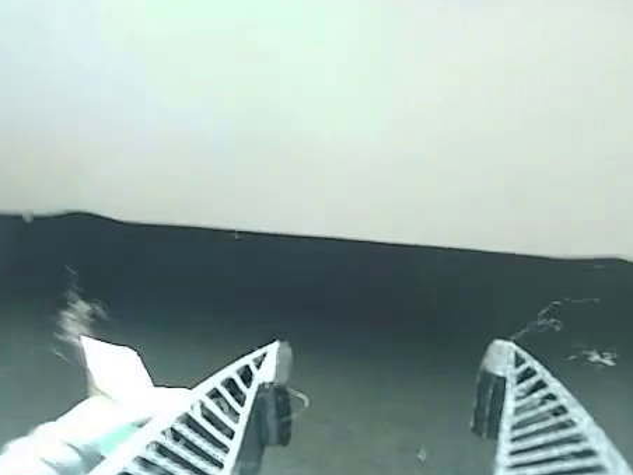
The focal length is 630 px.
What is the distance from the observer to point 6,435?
16.24 inches

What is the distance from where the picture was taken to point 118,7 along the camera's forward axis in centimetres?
38.1

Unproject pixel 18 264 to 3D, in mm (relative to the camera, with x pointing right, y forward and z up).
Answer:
(-239, 519, -22)

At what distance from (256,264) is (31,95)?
19.0 cm

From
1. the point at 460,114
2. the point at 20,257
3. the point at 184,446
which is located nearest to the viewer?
the point at 184,446

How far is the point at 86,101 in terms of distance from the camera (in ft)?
1.404

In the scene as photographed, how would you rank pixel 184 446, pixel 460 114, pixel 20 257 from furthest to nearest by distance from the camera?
pixel 20 257 > pixel 460 114 > pixel 184 446

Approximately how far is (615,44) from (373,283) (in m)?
0.217

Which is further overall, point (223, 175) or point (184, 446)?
point (223, 175)

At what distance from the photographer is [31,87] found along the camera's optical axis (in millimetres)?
431

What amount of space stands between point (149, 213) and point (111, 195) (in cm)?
3.0

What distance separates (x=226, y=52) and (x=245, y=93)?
0.086 ft

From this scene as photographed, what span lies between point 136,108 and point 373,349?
22.1 cm

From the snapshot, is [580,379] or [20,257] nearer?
[580,379]

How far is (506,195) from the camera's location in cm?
39.1

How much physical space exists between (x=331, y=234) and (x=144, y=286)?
0.149 m

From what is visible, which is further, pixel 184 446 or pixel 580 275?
pixel 580 275

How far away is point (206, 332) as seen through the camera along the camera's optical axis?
0.447m

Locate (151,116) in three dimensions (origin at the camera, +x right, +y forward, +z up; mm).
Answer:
(-108, 424, 79)

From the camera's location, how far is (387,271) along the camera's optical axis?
46.2cm

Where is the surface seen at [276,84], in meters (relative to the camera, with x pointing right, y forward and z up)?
(-0.024, 0.381, 0.091)

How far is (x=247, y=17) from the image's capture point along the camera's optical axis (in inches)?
14.27

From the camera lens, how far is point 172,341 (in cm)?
44.7
